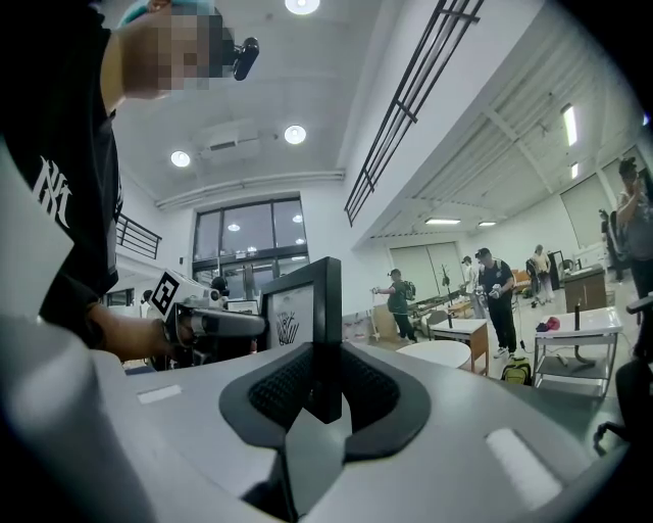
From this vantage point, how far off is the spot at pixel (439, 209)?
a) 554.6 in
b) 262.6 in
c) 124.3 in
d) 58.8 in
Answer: c)
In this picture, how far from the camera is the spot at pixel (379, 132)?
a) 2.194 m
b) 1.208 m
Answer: a)
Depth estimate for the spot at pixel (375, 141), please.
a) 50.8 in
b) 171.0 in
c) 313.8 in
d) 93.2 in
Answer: d)
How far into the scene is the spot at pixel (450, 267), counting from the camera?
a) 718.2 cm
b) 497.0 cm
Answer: b)
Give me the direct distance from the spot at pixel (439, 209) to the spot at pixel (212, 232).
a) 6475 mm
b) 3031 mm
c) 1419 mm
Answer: a)
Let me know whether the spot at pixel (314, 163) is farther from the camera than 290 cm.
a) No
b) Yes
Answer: b)
